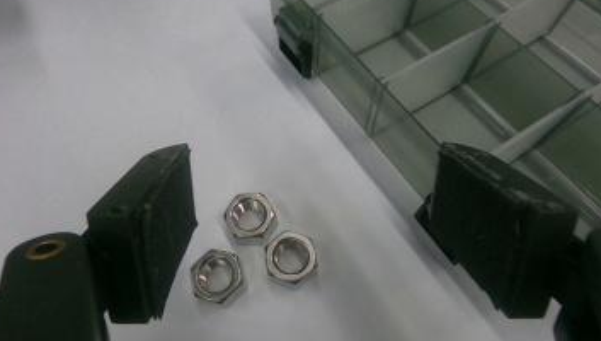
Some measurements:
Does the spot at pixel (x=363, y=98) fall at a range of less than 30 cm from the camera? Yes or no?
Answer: yes
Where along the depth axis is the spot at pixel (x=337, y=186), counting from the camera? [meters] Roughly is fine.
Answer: It's 0.18 m away.
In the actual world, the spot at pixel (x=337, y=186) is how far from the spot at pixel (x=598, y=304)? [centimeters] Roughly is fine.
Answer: Close to 12 cm.
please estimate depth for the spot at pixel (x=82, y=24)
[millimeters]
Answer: Somewhere near 231 mm.
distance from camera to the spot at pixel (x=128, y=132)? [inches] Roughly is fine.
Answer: Close to 8 in.
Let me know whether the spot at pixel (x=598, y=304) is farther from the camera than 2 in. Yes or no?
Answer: yes
